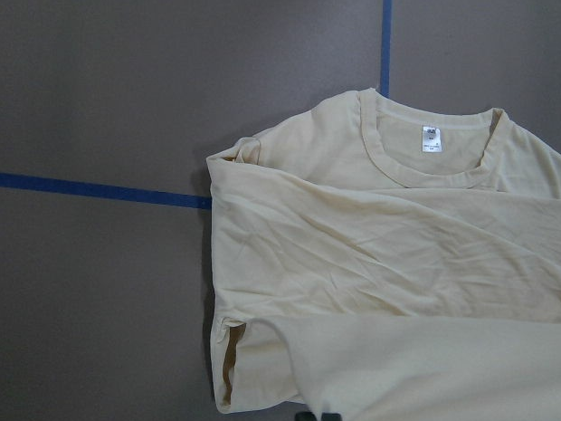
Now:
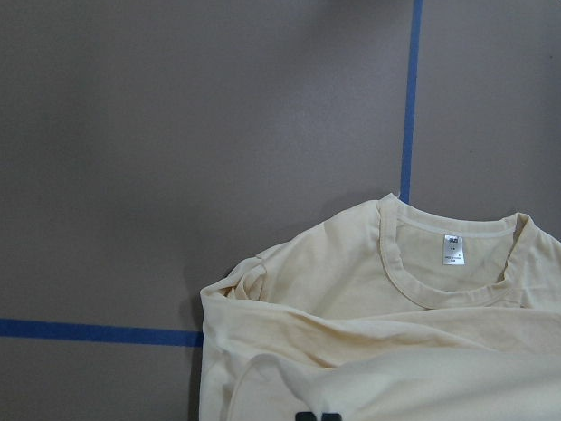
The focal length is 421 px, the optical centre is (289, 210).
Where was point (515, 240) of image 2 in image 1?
[491, 133]
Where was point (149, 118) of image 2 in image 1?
[156, 20]
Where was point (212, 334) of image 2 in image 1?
[217, 191]
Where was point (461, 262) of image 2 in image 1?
[439, 150]
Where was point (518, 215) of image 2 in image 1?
[494, 110]
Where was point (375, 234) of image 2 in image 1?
[357, 120]
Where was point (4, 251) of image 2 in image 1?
[46, 124]
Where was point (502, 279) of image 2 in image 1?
[479, 165]
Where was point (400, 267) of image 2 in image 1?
[381, 151]
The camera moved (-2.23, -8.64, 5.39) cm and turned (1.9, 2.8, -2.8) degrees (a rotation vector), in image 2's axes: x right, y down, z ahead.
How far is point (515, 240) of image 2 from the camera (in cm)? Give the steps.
In image 1: (491, 133)
Lens distortion: small
With the camera's turn undone = (491, 133) rotated by (-1.9, -2.8, 2.8) degrees = (468, 158)
Disparity in y = 158 − 240 = -82 px
Pixels from centre = 158 − 210 = -52 px
Depth = (focal length × move down − pixels from centre × move ahead) ÷ disparity = (421 × (-8.64) − (-52) × 5.39) ÷ (-82) = (-3637.44 − (-280.28)) ÷ (-82) = -3357.16 ÷ (-82) = 40.9 cm
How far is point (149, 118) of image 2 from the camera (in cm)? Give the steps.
In image 1: (156, 20)
Lens distortion: small
With the camera's turn undone = (156, 20) rotated by (-1.9, -2.8, 2.8) degrees = (144, 27)
Disparity in y = 27 − 118 = -91 px
Pixels from centre = 27 − 210 = -183 px
Depth = (focal length × move down − pixels from centre × move ahead) ÷ disparity = (421 × (-8.64) − (-183) × 5.39) ÷ (-91) = (-3637.44 − (-986.37)) ÷ (-91) = -2651.07 ÷ (-91) = 29.1 cm
